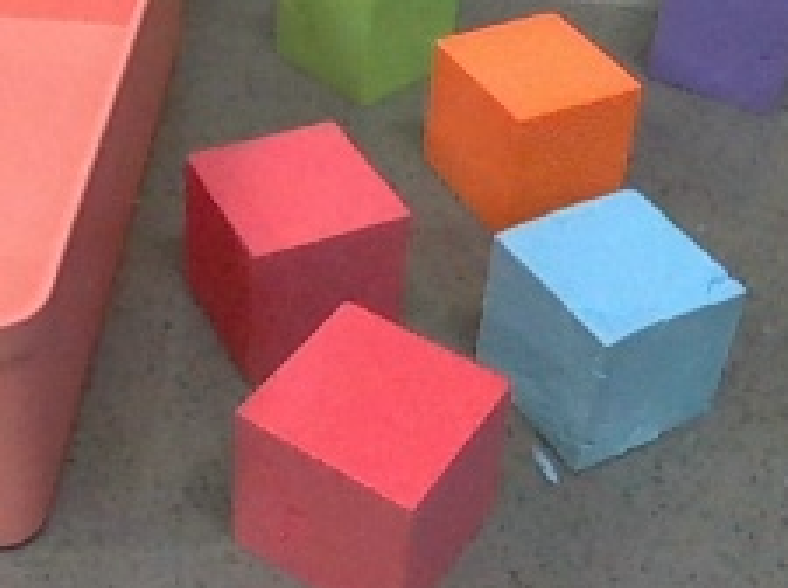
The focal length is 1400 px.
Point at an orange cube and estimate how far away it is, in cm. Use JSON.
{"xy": [534, 110], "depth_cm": 53.4}
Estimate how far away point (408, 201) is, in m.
0.582
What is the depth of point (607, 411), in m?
0.449
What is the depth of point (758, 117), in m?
0.650
